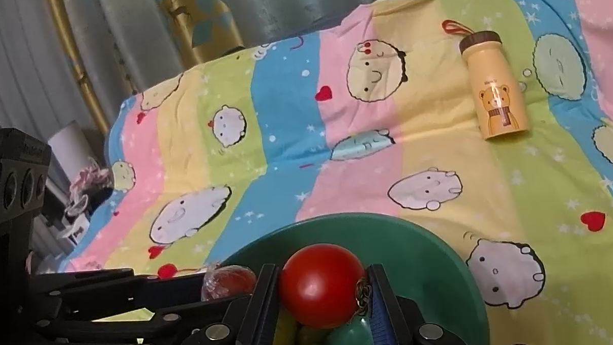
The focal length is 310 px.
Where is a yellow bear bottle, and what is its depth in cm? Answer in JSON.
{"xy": [498, 97], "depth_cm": 33.2}
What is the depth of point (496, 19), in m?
0.366
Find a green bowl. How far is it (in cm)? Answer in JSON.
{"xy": [425, 269], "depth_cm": 19.1}
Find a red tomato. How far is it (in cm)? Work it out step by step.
Pixel: (320, 276)
Edge pixels: (312, 327), (328, 244)
Apparent span = √((328 − 312)² + (327 − 244)²) = 85 px
Actual span ≈ 3.1 cm
Depth = focal length × actual span ÷ apparent span = 310 × 3.1 ÷ 85 = 11.3 cm
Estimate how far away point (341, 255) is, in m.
0.110
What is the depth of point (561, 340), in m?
0.150
